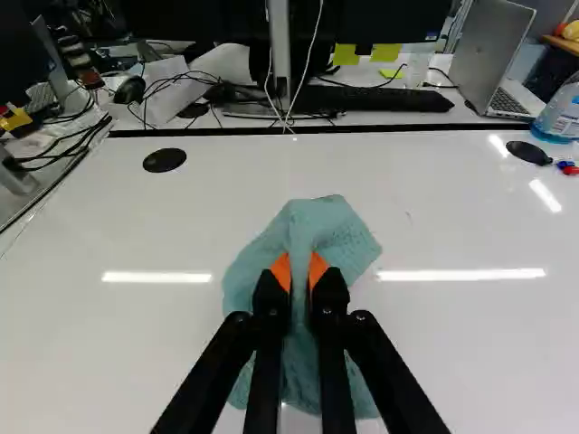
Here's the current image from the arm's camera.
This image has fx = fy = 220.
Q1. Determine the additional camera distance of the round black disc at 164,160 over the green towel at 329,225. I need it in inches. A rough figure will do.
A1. 11 in

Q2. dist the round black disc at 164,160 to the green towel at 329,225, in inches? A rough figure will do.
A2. 17 in

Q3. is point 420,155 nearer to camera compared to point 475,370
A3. No

